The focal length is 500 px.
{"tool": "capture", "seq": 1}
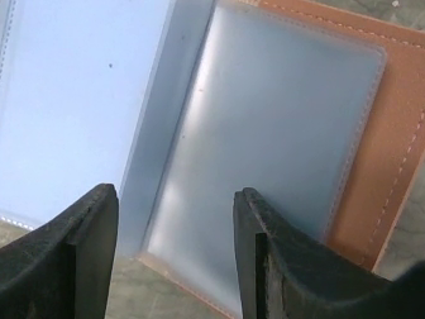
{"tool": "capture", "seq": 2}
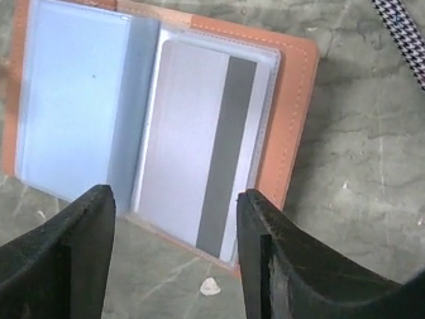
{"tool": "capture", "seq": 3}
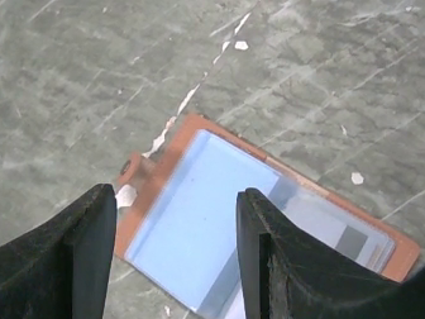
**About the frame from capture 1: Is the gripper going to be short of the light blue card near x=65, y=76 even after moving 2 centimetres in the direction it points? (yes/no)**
yes

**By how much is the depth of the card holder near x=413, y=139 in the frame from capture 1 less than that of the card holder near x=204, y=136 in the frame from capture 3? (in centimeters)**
16.7 centimetres

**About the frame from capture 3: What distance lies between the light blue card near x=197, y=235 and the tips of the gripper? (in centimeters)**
15.4 centimetres

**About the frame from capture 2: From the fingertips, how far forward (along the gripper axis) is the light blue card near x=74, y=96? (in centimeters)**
8.3 centimetres

